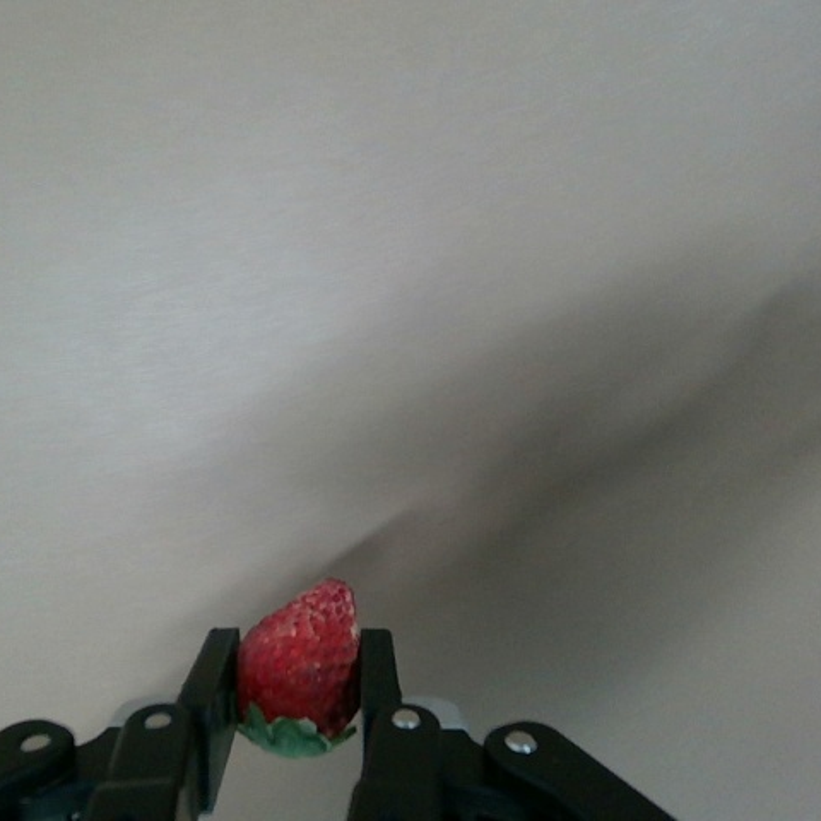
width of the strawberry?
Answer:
Around 2.6cm, I'd say.
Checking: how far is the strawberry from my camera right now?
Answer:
Maybe 13.7cm.
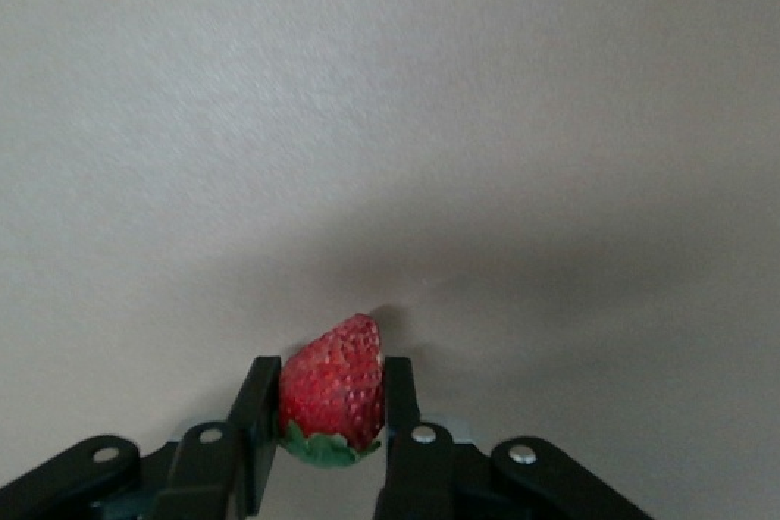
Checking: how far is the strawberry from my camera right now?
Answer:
Maybe 13.6cm.
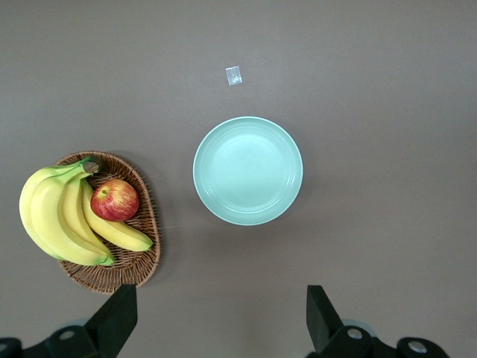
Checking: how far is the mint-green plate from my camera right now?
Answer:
Maybe 53.5cm.
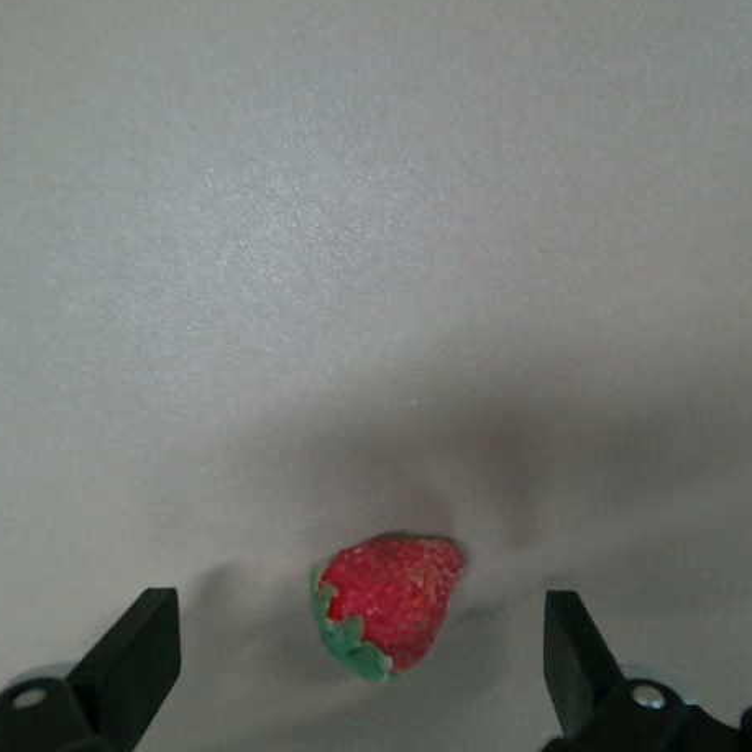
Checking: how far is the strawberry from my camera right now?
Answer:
Maybe 13.8cm.
